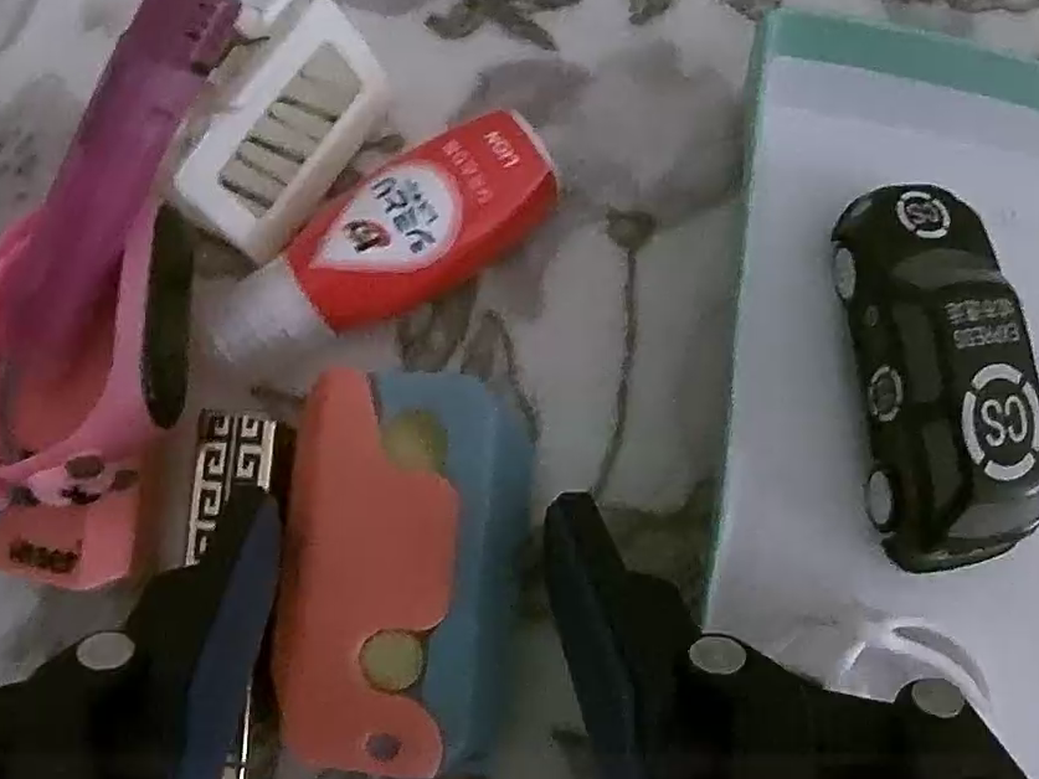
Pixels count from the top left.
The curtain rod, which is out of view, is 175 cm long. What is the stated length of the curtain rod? 175 cm
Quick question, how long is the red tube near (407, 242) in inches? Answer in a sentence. The object referred to as the red tube near (407, 242) is roughly 2.9 inches long.
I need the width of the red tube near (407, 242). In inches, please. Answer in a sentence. The true width of the red tube near (407, 242) is 1.0 inches.
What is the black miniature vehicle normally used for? Playing or display
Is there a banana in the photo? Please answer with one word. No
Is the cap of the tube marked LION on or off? The cap is on the tube.
